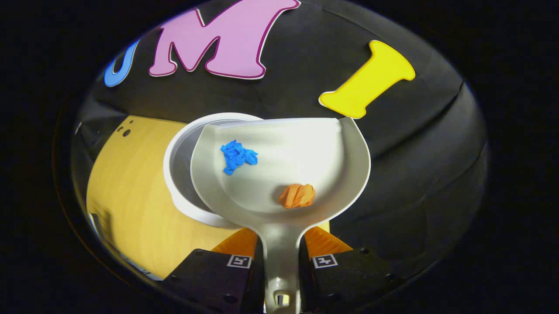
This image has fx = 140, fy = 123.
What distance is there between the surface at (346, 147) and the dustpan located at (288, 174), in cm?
8.1cm

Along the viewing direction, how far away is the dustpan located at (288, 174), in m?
0.161m

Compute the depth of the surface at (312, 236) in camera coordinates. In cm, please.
9.7cm

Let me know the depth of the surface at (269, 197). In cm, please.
15.3cm

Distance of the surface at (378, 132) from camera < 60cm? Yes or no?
yes

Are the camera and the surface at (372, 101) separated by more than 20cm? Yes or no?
yes

